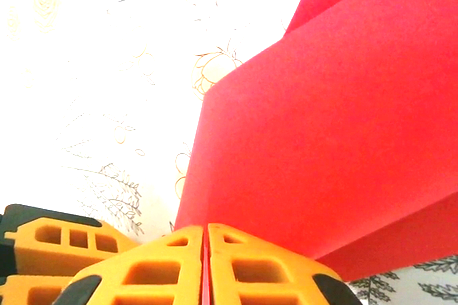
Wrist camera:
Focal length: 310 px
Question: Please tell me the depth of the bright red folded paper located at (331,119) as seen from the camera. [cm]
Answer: 6.6 centimetres.

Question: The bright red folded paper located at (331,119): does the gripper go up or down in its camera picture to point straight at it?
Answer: Up.

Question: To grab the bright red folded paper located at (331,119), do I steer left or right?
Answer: Right.

